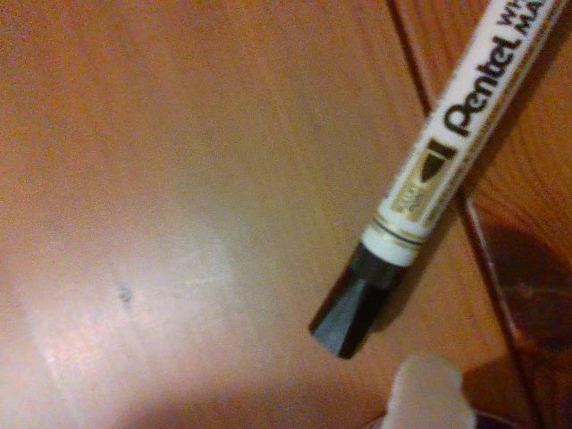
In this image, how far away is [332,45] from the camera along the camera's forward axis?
9.5cm

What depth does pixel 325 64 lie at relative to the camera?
0.313ft

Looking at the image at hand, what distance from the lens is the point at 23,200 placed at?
0.107 m

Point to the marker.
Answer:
[445,151]

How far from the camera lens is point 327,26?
0.095 meters

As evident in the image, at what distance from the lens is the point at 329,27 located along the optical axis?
0.095 meters
